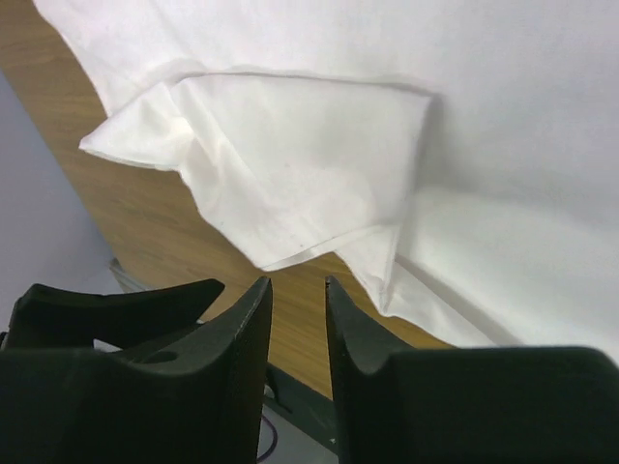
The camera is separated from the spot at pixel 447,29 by 12.7 cm.
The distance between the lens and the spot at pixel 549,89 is 11.9 cm.
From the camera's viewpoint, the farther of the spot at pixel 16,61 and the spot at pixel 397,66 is the spot at pixel 16,61.
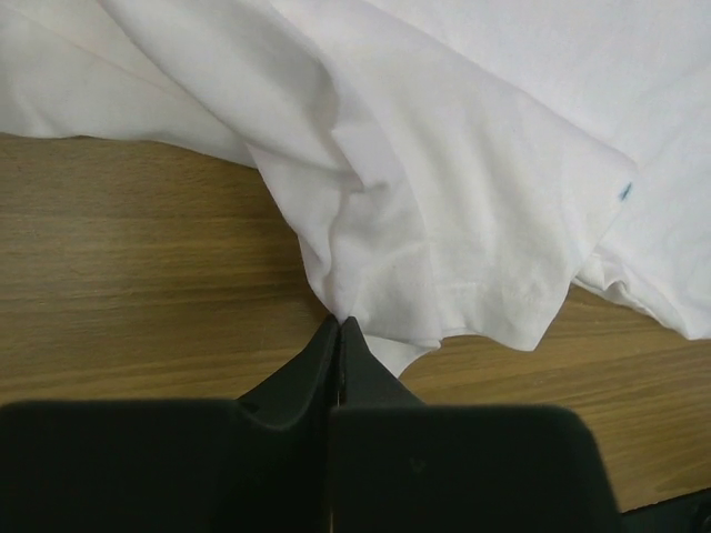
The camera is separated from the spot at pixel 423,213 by 16.1 cm.
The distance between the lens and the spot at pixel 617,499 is 31.1 cm.
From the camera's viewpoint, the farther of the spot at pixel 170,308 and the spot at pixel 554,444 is the spot at pixel 170,308.
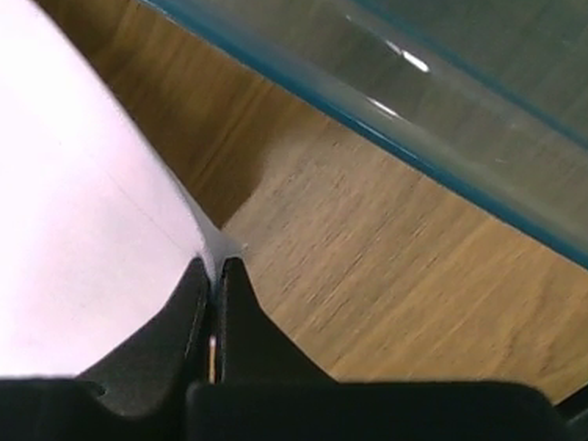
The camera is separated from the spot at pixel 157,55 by 15.8 cm.
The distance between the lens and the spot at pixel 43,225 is 18.2 cm.
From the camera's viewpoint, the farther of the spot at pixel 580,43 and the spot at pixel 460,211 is the spot at pixel 460,211.
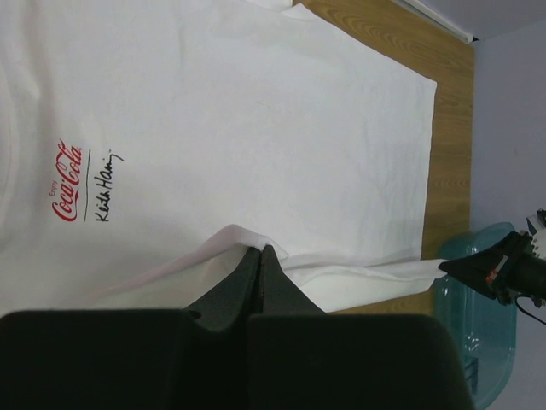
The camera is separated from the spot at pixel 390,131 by 54.5 cm.
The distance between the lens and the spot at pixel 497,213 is 74.7 cm.
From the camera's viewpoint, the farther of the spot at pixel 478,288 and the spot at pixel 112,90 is the spot at pixel 478,288.
